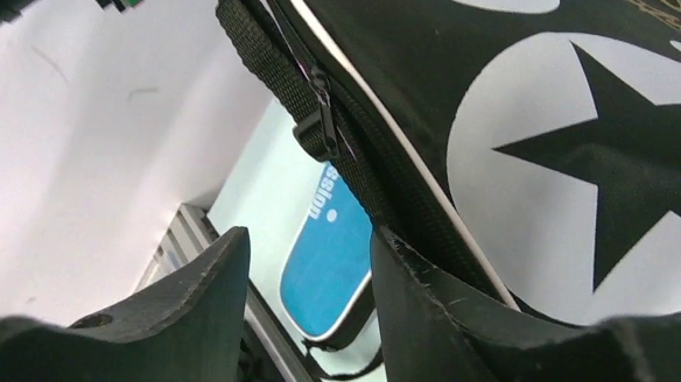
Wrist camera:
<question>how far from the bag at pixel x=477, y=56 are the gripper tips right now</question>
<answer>That's about 8.0 centimeters.</answer>
